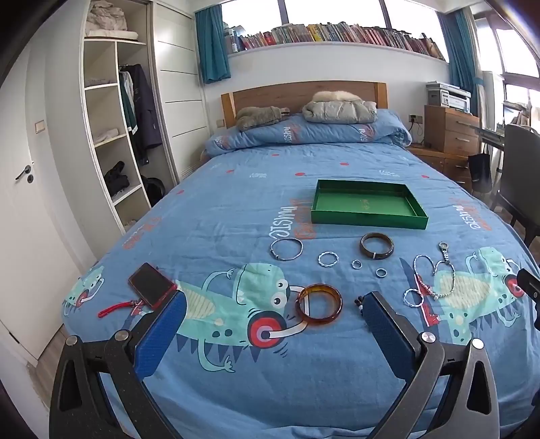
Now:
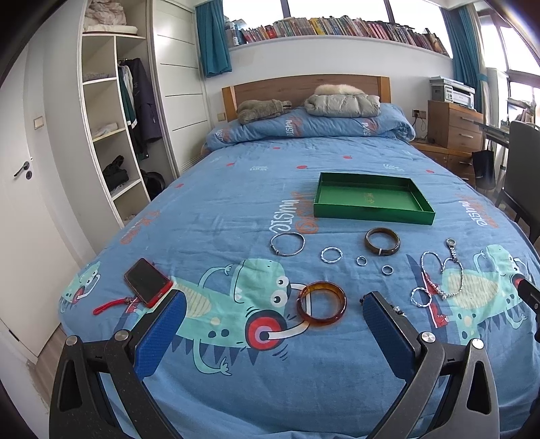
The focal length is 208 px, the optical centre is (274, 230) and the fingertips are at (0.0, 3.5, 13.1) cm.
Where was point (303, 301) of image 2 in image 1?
[301, 302]
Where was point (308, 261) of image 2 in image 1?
[306, 265]
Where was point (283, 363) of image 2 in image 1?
[283, 360]
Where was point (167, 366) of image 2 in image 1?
[174, 365]
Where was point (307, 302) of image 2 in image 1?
[305, 303]
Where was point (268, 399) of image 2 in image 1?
[270, 394]
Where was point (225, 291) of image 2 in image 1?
[228, 294]
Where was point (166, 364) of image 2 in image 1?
[173, 364]
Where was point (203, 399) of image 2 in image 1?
[208, 396]
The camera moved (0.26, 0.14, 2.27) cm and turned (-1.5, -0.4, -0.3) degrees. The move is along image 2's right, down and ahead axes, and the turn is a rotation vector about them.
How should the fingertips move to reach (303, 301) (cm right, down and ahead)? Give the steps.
Match in image 1: (301, 302)
Lens distortion: small
Without the rotation = (301, 302) rotated by (1.5, 0.4, 0.3) degrees = (302, 296)
Parallax in y = 296 - 301 = -5 px, too small to triangulate
Depth ≈ 31.0 cm
Right of the camera ≈ 4.5 cm
Down from the camera ≈ 11.1 cm
From the fingertips = (right, down, depth) - fingertips = (4.5, 11.1, 31.0) - (0.0, 3.5, 13.1) = (4.5, 7.6, 17.9) cm
Would the fingertips close on that exact spot? no
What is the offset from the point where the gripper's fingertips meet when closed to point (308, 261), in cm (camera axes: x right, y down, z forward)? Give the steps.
Match in image 1: (306, 265)
Lens distortion: small
Without the rotation = (306, 265) rotated by (1.5, 0.4, 0.3) degrees = (307, 260)
Parallax in x = 307 - 308 = -1 px, too small to triangulate
Depth ≈ 37.2 cm
Right of the camera ≈ 6.1 cm
Down from the camera ≈ 5.7 cm
From the fingertips = (right, down, depth) - fingertips = (6.1, 5.7, 37.2) - (0.0, 3.5, 13.1) = (6.1, 2.2, 24.1) cm
Would the fingertips close on that exact spot? no
